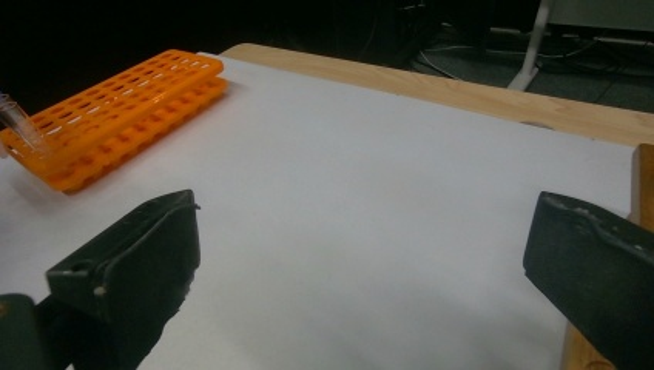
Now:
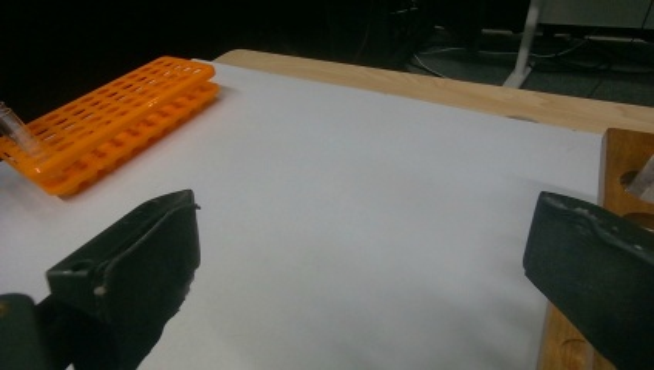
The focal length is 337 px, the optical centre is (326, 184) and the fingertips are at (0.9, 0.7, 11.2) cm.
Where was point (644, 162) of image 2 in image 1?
out of view
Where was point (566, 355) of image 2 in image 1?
out of view
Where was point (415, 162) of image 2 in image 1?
[427, 167]
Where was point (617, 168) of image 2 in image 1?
[652, 187]
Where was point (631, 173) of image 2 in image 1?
out of view
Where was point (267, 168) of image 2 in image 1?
[275, 169]
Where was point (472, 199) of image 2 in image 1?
[486, 207]
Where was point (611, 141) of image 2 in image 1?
[645, 157]
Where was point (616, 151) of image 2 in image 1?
[650, 169]
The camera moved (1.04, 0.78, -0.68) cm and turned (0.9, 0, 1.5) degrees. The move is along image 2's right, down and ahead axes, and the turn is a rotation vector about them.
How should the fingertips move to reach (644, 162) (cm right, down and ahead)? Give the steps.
Same point in image 1: out of view, so can't triangulate
Estimated depth ≈ 16.3 cm
Right of the camera ≈ 15.6 cm
Down from the camera ≈ -1.1 cm
Offset = (right, down, depth) - fingertips = (15.6, -1.1, 16.3) - (0.9, 0.7, 11.2) = (14.7, -1.8, 5.1) cm
Would the fingertips close on that exact spot? no
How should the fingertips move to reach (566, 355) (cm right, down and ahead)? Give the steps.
Same point in image 1: out of view, so can't triangulate
Estimated depth ≈ 17.0 cm
Right of the camera ≈ 12.3 cm
Down from the camera ≈ 8.7 cm
Offset = (right, down, depth) - fingertips = (12.3, 8.7, 17.0) - (0.9, 0.7, 11.2) = (11.4, 8.0, 5.8) cm
Would the fingertips close on that exact spot? no
